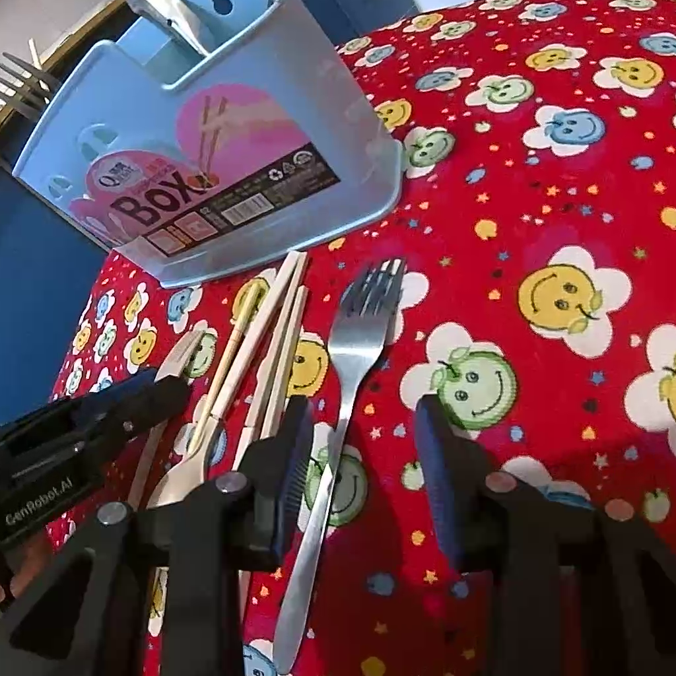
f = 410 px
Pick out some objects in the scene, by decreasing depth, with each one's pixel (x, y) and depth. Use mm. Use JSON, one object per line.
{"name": "wooden chopstick", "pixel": [245, 311], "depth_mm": 194}
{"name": "wooden chopstick", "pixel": [256, 331], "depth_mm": 183}
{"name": "wooden chopstick", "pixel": [277, 397], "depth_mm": 159}
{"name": "wooden spoon", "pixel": [187, 474], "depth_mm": 156}
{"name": "wooden chopstick", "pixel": [251, 430], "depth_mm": 156}
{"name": "silver metal fork", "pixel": [360, 327], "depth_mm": 154}

